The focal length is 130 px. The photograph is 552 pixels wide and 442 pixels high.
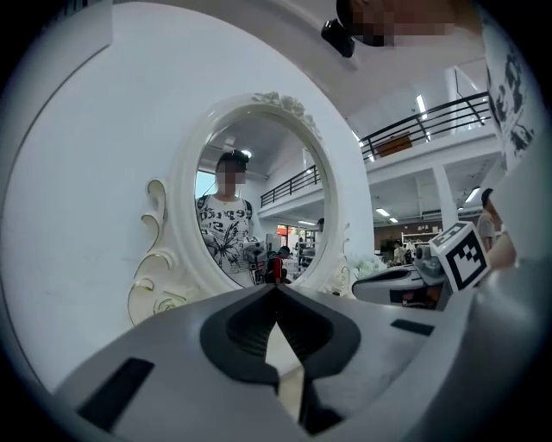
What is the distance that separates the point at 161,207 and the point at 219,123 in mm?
248

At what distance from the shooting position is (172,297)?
0.17 m

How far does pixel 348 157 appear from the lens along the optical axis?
69.6 cm

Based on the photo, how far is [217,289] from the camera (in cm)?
21.4

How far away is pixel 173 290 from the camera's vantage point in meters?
0.18

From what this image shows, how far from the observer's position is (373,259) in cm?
45.0

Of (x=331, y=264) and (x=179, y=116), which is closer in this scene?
(x=179, y=116)

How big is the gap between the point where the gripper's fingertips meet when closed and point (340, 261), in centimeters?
40.7

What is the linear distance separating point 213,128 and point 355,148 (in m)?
1.10

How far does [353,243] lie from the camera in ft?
1.74

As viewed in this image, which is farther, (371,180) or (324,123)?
(371,180)

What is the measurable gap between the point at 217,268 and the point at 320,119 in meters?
0.75

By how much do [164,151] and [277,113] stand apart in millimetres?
386

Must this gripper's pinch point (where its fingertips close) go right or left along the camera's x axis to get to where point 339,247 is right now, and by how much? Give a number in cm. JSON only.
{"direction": "right", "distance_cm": 21.6}

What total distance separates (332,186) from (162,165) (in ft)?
1.71

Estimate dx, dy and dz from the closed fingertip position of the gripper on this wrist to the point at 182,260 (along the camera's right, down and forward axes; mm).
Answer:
(-171, 15, 83)

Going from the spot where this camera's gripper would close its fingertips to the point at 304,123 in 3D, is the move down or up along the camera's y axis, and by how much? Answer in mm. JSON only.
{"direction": "up", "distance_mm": 421}

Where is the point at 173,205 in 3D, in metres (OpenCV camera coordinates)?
(-0.181, -0.028, 0.195)

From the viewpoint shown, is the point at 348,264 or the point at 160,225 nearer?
the point at 160,225

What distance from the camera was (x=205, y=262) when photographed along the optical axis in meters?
0.22

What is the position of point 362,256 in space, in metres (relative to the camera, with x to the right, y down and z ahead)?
(0.366, 0.152, 0.483)

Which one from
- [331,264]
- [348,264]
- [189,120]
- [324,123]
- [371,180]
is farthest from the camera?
[371,180]

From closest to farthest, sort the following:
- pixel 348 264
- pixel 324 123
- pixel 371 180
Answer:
pixel 348 264 → pixel 324 123 → pixel 371 180

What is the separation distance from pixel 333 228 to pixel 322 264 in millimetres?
139

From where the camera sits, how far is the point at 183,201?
207mm

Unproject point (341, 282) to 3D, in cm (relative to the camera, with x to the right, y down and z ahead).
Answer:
(22.8, 21.8, 40.6)

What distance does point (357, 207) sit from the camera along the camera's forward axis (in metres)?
0.64
